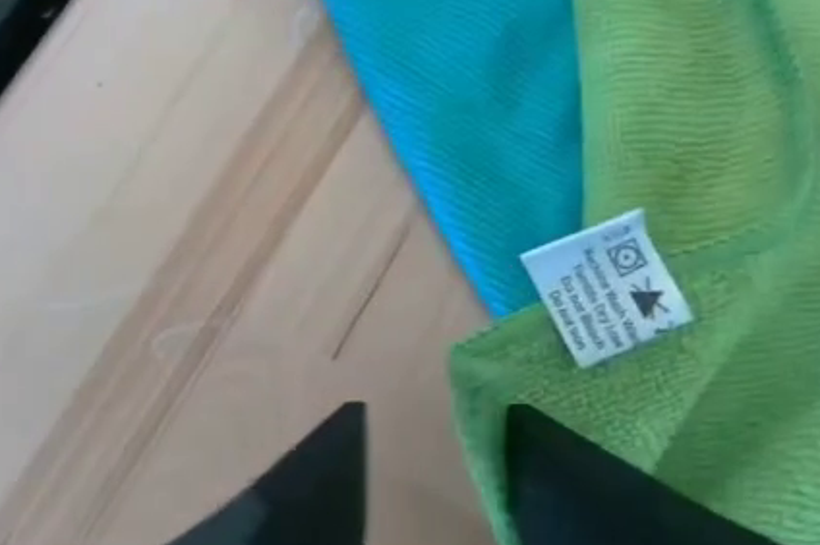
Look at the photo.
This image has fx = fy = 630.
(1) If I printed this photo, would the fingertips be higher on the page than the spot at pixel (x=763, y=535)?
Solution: Yes.
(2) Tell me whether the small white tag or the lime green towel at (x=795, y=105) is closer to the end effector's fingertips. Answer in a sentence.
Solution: Between the small white tag and the lime green towel, the end effector is closest to the small white tag.
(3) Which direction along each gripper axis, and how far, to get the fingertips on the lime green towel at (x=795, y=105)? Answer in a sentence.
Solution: The TCP reaches the lime green towel at (x=795, y=105) after a tool-frame translation of 7.8 cm right, 5.5 cm up and 5.1 cm forward.
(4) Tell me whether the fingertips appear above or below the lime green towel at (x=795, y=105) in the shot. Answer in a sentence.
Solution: The fingertips appear below the lime green towel at (x=795, y=105) in the shot.
